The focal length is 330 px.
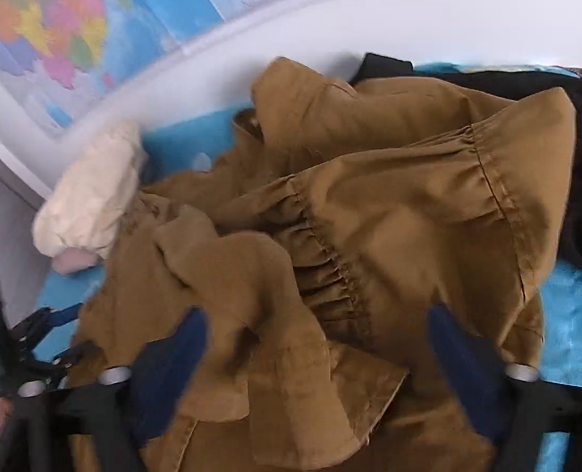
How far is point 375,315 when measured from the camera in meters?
0.169

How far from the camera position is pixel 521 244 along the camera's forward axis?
0.406 feet

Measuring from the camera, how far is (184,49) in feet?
1.046

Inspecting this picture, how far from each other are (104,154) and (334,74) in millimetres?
361

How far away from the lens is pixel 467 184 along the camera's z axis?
0.445ft

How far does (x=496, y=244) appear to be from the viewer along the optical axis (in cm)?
13.3

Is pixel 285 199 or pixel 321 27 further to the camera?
pixel 321 27

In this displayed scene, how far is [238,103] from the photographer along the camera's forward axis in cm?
38.0

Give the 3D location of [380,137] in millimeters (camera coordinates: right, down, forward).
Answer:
(57, -64, 199)

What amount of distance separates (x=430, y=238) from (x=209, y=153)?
39.1 cm

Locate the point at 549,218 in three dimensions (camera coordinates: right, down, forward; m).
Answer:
(0.115, -0.007, 0.113)

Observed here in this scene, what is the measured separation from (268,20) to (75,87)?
41.8cm

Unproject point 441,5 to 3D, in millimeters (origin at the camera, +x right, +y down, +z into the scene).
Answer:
(112, -177, 184)

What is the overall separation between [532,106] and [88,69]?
557 mm

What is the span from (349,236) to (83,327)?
1.114 ft

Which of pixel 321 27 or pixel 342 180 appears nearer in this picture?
pixel 342 180

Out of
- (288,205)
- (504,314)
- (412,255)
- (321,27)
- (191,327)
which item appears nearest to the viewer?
(191,327)

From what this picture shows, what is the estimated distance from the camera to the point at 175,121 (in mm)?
453

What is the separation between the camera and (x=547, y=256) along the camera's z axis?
0.381 feet

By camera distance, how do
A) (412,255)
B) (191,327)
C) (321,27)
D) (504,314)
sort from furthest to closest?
(321,27) > (412,255) > (504,314) > (191,327)

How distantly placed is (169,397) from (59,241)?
1.603ft

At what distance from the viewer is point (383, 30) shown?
0.750ft

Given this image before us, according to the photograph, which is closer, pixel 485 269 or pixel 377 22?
pixel 485 269
